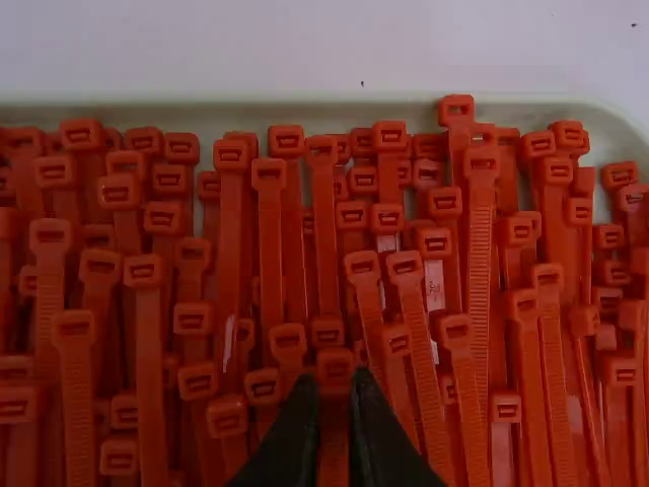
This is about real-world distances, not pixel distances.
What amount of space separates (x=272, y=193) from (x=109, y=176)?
4.0 cm

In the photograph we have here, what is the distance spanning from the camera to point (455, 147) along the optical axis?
11.2 cm

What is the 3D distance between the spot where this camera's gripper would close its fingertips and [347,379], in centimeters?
0.6

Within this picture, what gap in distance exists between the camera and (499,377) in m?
0.110

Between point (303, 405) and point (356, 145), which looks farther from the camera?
point (356, 145)

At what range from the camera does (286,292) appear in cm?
10.6

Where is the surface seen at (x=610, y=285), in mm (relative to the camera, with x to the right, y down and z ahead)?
(86, 12, 121)

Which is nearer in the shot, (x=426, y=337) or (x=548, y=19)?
(x=426, y=337)

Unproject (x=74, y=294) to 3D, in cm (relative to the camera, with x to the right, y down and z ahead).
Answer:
(-6.4, 1.2, 9.7)

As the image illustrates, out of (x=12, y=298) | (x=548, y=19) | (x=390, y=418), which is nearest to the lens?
(x=390, y=418)

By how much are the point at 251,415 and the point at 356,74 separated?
106 mm

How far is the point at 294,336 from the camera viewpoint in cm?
10.2

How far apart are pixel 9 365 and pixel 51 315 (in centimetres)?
1.4

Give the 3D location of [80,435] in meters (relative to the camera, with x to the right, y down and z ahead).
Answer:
(-0.059, 0.044, 0.091)

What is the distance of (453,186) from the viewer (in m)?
0.112

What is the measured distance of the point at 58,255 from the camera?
9.5 centimetres

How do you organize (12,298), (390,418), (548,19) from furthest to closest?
(548,19), (12,298), (390,418)

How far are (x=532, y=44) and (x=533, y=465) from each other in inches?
5.37

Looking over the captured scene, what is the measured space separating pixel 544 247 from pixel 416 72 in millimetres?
69

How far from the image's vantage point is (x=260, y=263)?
105 mm

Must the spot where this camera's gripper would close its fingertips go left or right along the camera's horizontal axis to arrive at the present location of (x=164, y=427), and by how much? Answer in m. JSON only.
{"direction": "left", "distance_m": 0.040}

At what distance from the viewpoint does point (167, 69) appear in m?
0.119

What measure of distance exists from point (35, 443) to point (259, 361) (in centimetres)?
5.3

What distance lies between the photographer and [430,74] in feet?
0.431

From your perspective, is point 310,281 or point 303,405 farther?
point 310,281

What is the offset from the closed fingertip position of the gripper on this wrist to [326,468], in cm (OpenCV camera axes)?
(-0.2, 1.9, 0.1)

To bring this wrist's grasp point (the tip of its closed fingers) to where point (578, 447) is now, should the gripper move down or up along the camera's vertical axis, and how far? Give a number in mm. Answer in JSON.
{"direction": "down", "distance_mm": 23}
